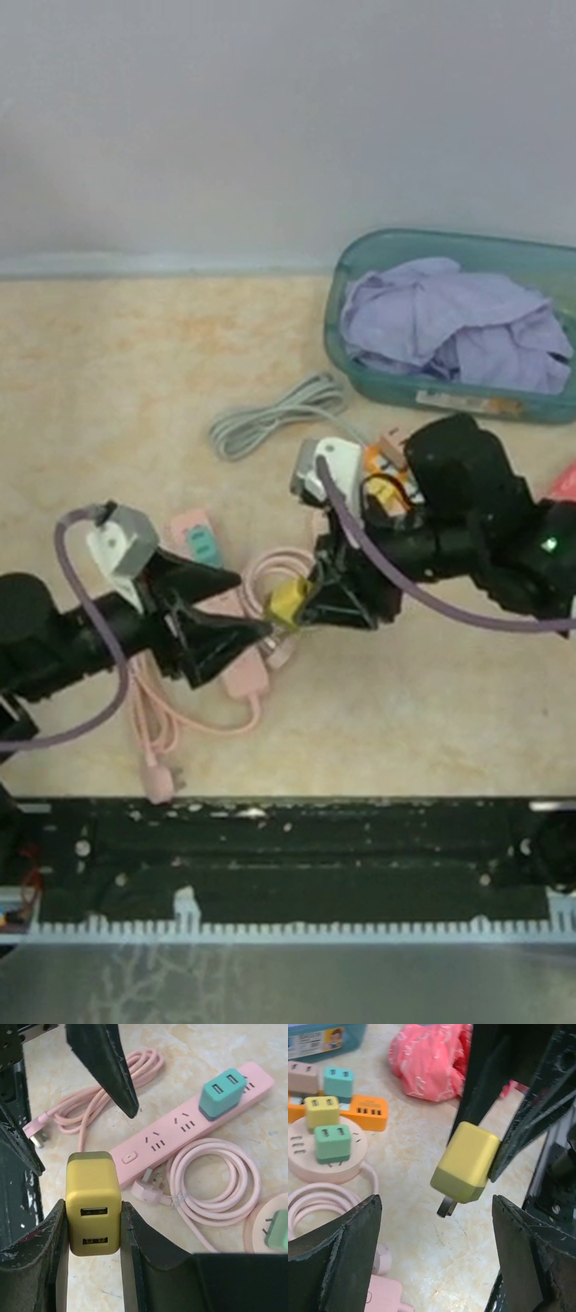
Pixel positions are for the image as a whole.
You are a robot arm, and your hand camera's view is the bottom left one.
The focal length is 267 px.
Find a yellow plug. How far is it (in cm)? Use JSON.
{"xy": [93, 1198], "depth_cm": 11.8}
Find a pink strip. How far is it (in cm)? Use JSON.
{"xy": [190, 1130], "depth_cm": 31.2}
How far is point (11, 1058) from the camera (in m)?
0.17
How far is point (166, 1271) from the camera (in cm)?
4.5
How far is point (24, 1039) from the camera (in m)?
0.18
